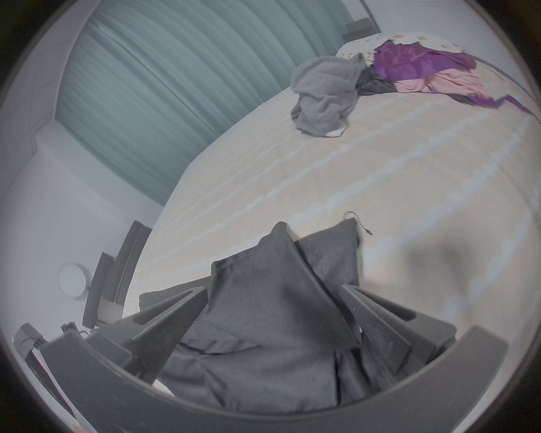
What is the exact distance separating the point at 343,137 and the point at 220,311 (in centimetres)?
33.3

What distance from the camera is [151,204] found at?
210.6 cm

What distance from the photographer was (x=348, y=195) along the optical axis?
162mm

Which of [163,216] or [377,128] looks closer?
[377,128]

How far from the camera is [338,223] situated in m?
0.147

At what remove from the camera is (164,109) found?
3.550ft

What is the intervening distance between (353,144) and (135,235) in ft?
8.233

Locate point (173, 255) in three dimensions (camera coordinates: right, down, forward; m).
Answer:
(-0.281, 0.114, 0.367)

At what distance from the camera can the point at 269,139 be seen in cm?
38.3

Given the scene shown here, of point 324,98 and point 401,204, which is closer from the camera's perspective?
point 401,204

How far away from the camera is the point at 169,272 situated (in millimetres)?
328

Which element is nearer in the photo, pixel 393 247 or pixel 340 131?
pixel 393 247

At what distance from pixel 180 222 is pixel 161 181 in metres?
1.968

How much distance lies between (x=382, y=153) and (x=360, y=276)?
0.162 m

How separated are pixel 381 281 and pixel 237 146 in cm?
60.6

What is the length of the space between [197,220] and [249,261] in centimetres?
26.0

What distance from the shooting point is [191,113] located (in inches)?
45.49

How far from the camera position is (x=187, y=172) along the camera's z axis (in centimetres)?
106.2

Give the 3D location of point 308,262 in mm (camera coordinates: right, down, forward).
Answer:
(39, 46, 141)

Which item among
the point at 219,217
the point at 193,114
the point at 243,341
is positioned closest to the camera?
the point at 243,341

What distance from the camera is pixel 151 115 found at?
1.098 meters

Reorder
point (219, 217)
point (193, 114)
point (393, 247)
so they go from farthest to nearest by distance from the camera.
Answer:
point (193, 114), point (219, 217), point (393, 247)

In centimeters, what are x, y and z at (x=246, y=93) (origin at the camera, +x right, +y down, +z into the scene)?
(-21.6, -110.1, 105.6)
